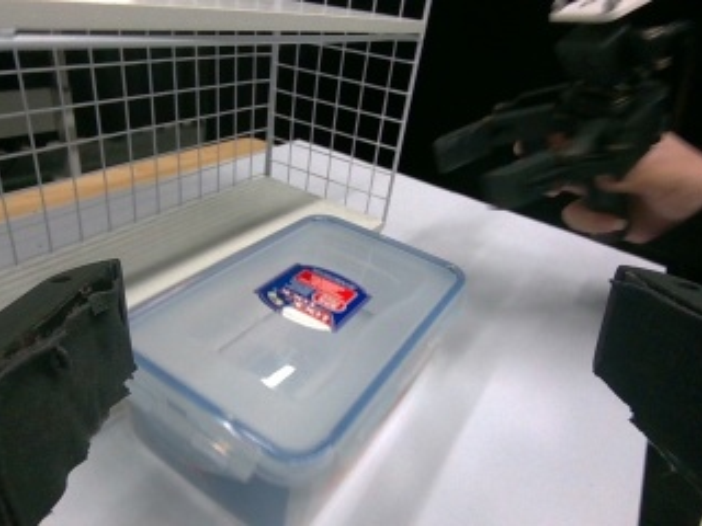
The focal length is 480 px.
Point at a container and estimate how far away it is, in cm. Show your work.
Pixel: (281, 349)
Edge pixels: (166, 292), (396, 400)
Size in the image = sqrt((396 - 166)**2 + (400 - 292)**2) = 254 px
Real size ~ 12.9 cm
Distance = focal length * real size / size in the image = 480 * 12.9 / 254 = 24.4 cm
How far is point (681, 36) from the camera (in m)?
0.256
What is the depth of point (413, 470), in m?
0.254
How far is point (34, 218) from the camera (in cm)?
41.5
